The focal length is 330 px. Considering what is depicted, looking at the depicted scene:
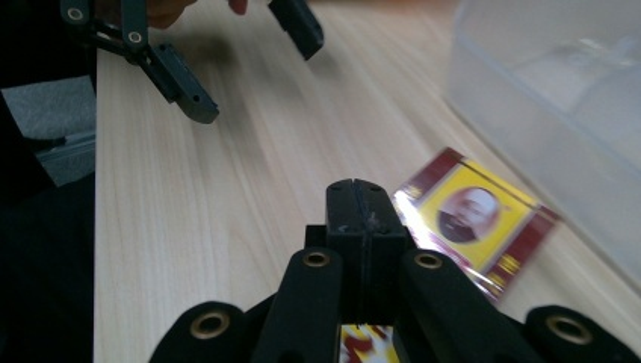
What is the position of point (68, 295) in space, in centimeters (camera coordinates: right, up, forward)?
(-17.5, -7.9, 22.6)

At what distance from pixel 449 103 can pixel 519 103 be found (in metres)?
0.064

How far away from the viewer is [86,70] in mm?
962

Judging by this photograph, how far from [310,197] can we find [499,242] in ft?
0.305

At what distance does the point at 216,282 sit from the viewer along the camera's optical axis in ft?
0.513

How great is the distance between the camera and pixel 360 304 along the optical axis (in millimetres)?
77

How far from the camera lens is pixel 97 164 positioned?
0.201 meters

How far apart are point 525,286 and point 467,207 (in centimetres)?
4.6

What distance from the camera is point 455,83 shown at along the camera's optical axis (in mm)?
192

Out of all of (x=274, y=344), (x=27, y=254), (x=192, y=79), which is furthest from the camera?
(x=27, y=254)

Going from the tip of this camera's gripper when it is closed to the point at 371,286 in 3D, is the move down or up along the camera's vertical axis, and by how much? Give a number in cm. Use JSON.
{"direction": "down", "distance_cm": 1.8}

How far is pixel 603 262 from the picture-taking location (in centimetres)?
15.2

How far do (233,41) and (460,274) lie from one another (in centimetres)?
26.2

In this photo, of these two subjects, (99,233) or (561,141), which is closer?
(561,141)

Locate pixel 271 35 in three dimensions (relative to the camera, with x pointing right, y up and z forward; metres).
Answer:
(-0.040, 0.121, 0.271)

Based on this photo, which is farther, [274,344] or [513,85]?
[513,85]

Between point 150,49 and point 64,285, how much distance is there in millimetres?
184

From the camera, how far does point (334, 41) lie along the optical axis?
0.855ft

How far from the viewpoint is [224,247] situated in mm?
166

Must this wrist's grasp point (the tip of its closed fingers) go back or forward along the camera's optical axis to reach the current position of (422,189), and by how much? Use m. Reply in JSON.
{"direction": "forward", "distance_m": 0.039}

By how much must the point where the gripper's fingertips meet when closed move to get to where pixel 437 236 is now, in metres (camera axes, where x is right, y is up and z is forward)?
(0.041, -0.017, 0.026)

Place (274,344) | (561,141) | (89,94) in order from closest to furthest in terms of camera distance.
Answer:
(274,344) → (561,141) → (89,94)

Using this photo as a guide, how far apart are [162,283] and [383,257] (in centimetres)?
12.6

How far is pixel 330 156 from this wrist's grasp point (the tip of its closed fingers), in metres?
0.086

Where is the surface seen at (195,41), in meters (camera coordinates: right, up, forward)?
(-0.104, 0.116, 0.273)

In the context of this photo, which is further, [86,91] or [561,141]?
[86,91]

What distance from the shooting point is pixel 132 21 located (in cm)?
14.9
